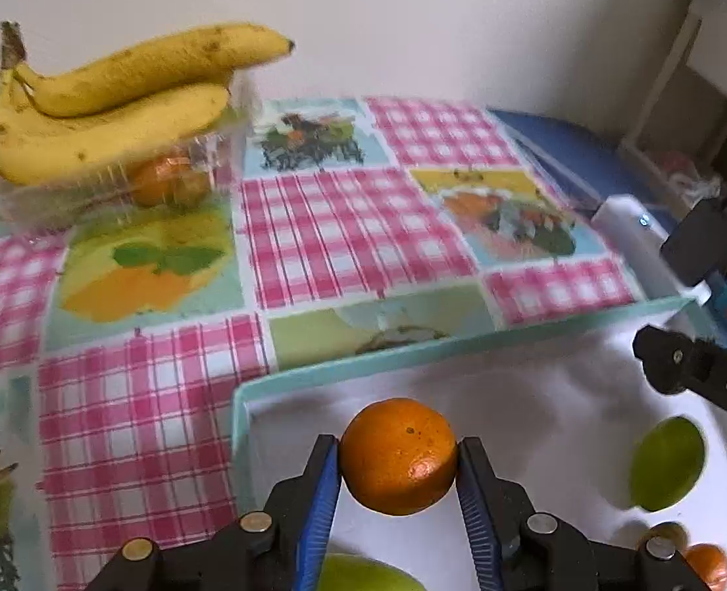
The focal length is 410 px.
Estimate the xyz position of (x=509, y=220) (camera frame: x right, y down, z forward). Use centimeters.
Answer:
(10.0, -5.4, 26.3)

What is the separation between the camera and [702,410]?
0.619ft

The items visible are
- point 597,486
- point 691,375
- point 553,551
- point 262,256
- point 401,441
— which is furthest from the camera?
point 262,256

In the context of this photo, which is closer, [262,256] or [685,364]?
[685,364]

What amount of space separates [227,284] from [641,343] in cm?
21.6

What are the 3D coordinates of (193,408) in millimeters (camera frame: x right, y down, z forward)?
(-74, 47, 158)

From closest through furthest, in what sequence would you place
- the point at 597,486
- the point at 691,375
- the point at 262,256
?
the point at 691,375
the point at 597,486
the point at 262,256

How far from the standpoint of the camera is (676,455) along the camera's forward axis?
0.136m

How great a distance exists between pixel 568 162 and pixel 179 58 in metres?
0.357

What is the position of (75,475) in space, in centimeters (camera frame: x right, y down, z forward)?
(-12.9, 7.3, 13.1)

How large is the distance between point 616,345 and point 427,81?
314 millimetres

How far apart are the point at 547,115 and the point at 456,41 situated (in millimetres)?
169

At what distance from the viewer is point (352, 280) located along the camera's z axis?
0.208 metres

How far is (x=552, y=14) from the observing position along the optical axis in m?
0.330

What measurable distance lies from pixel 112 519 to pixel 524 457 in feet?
0.601

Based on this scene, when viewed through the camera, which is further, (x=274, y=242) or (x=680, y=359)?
(x=274, y=242)

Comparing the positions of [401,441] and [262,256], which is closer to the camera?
[401,441]

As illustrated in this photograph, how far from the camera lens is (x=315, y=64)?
33.1 centimetres

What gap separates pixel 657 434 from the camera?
0.490 feet

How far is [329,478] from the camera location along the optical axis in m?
0.096

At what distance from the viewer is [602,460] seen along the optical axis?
0.163 meters

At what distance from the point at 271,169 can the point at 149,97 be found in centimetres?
10.5

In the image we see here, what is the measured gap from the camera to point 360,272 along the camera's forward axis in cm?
21.2
